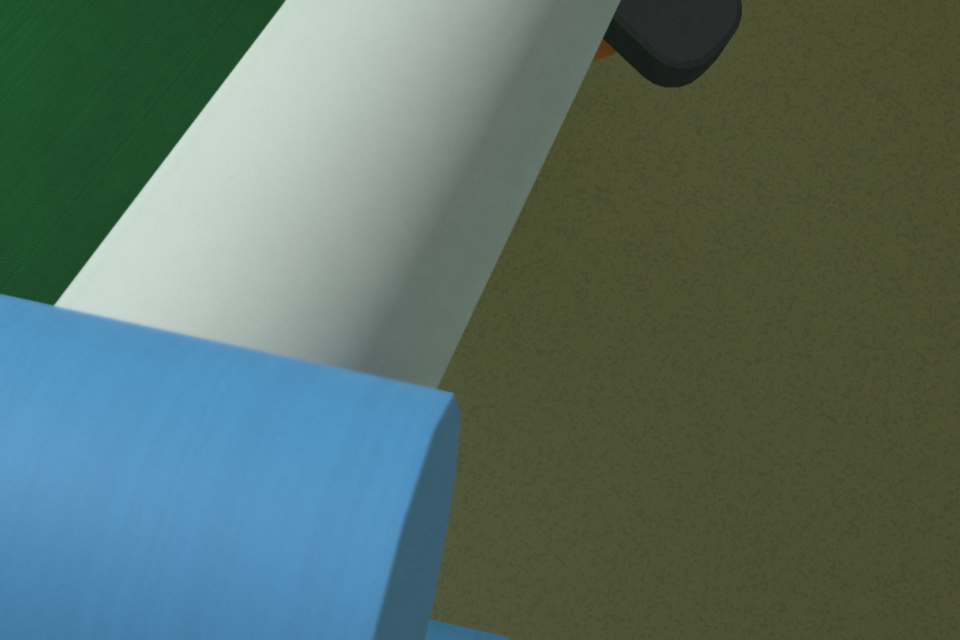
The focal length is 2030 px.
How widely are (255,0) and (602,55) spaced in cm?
12.9

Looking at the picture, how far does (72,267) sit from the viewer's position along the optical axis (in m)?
0.729

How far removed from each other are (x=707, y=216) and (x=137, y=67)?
243mm

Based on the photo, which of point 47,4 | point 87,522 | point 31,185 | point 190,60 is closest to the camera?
point 87,522

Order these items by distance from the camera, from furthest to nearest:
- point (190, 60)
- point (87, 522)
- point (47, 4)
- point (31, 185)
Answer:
point (190, 60) > point (31, 185) > point (47, 4) > point (87, 522)

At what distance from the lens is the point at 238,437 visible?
23.3 cm

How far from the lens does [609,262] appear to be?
80.1 centimetres

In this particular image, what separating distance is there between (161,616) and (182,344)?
0.137 ft

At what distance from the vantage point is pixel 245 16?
0.746 metres

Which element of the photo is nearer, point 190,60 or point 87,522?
point 87,522

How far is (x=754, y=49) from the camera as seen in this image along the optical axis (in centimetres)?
84.2

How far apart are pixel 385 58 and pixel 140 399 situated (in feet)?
0.324

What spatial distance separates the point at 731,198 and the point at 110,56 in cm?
26.8

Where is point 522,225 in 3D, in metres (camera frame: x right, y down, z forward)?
(0.017, -0.038, 0.808)

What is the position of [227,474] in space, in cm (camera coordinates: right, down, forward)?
(-2.8, 1.7, 22.8)

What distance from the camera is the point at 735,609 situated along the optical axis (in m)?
0.743

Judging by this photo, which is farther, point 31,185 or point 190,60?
point 190,60

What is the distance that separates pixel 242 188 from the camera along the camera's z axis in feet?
0.935

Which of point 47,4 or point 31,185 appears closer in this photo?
point 47,4

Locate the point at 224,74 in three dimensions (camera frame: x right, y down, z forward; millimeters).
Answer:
(-95, -91, 757)

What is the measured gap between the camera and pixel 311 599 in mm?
221

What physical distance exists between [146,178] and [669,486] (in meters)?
0.225

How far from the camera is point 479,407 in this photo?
77.5 cm
